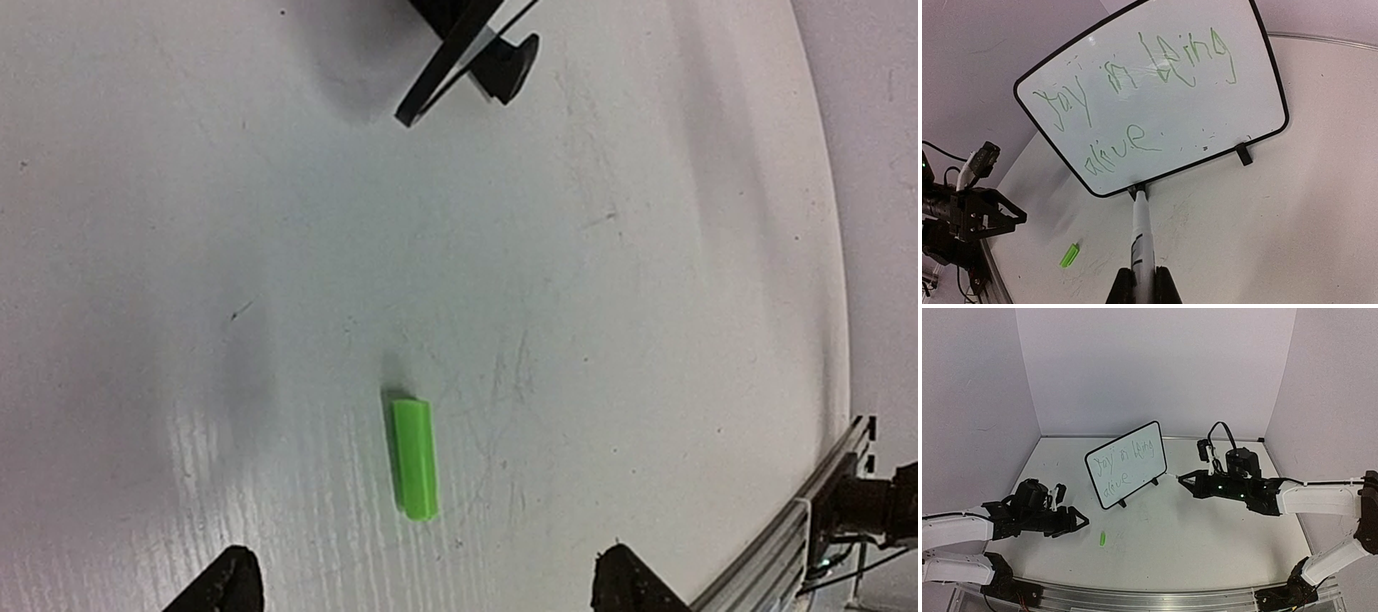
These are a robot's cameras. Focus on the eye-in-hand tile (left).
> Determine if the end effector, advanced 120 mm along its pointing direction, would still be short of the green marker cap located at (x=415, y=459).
no
